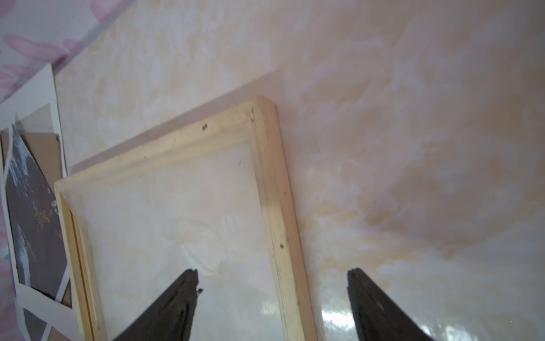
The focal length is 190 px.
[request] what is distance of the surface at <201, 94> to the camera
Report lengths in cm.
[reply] 16.3 cm
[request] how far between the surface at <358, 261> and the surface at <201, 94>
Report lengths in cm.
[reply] 16.7 cm
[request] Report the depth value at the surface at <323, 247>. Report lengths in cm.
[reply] 12.8 cm
